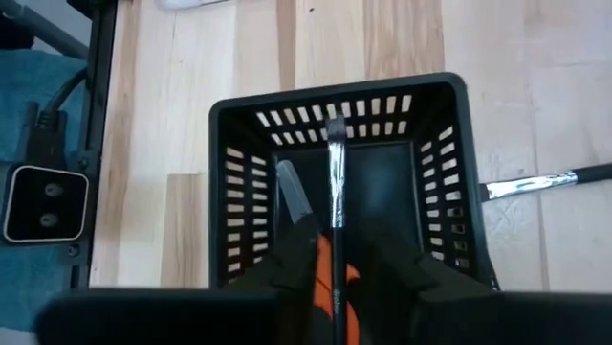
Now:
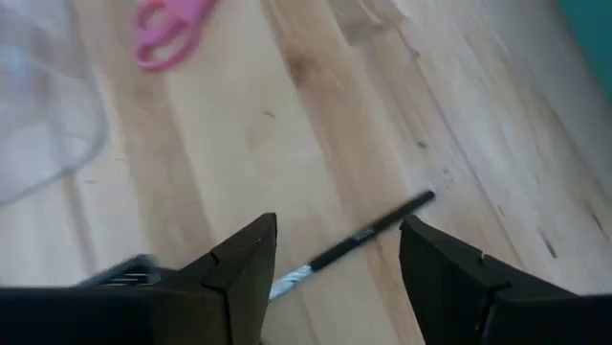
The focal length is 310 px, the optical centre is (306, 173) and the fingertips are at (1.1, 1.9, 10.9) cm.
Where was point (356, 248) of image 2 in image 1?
out of view
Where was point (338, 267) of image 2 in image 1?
[602, 186]
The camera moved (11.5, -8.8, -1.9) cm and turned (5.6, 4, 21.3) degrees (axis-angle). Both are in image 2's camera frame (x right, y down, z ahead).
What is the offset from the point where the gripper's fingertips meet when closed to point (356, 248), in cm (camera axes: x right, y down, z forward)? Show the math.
Same point in image 1: out of view, so can't triangulate
Depth by eye ≈ 18.5 cm
Right of the camera = (x - centre x) * depth / focal length = (356 - 306) * 18.5 / 310 = 3.0 cm
Down from the camera = (y - centre y) * depth / focal length = (248 - 173) * 18.5 / 310 = 4.5 cm
From the fingertips = (right, down, depth) - fingertips = (3.0, 4.5, 18.5) - (1.1, 1.9, 10.9) = (1.9, 2.6, 7.6) cm
Between the fingers? no
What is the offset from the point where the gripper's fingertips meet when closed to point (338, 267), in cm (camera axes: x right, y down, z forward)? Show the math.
Same point in image 1: (602, 186)
Lens distortion: small
Corrected for the turn = (602, 186) rotated by (-5.6, -4, -21.3) degrees = (553, 116)
Parallax in x = 553 - 338 = 215 px
Pixels from centre = 553 - 306 = 247 px
Depth = (focal length * move right - pixels from centre * move ahead) / parallax = (310 * 11.5 - 247 * (-1.9)) / 215 = (3565 - (-469.3)) / 215 = 4034.3 / 215 = 18.8 cm
Right of the camera = (x - centre x) * depth / focal length = (338 - 306) * 18.8 / 310 = 1.9 cm
Down from the camera = (y - centre y) * depth / focal length = (267 - 173) * 18.8 / 310 = 5.7 cm
From the fingertips = (right, down, depth) - fingertips = (1.9, 5.7, 18.8) - (1.1, 1.9, 10.9) = (0.8, 3.8, 7.9) cm
Between the fingers? no
